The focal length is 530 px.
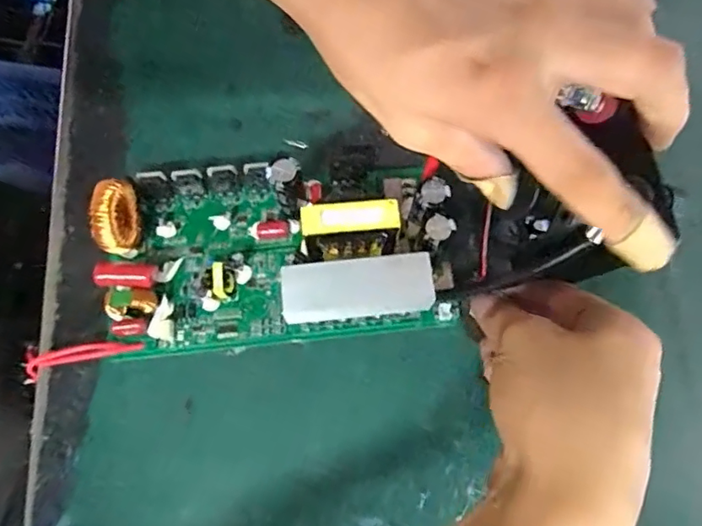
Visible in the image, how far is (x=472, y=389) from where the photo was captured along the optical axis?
285mm

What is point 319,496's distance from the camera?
27.1 cm

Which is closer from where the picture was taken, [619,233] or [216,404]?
[619,233]

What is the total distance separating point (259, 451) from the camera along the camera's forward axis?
27.8cm

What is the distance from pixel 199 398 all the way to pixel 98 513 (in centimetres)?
7.2

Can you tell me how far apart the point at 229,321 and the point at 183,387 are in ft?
0.14

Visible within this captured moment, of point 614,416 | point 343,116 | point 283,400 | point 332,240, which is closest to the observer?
point 614,416

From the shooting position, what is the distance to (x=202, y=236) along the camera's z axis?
0.30 metres

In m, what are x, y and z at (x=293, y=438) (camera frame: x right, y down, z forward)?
(-0.030, 0.092, 0.280)

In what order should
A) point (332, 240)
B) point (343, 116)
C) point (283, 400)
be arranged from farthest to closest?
point (343, 116)
point (283, 400)
point (332, 240)

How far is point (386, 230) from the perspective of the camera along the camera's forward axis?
255mm

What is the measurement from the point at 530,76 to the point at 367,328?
157 millimetres

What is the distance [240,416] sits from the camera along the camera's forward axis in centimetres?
28.3

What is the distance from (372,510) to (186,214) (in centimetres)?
19.0

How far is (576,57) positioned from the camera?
18.2 cm

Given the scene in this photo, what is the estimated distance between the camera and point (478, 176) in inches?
9.13

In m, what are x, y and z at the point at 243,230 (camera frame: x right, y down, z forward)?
(-0.061, -0.018, 0.305)

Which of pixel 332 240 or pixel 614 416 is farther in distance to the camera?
pixel 332 240

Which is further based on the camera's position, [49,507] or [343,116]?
[343,116]

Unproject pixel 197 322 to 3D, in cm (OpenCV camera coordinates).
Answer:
(-8.3, 3.2, 28.9)

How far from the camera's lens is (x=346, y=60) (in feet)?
0.65

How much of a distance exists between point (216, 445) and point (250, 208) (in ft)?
0.43

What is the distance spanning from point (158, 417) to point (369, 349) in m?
0.12
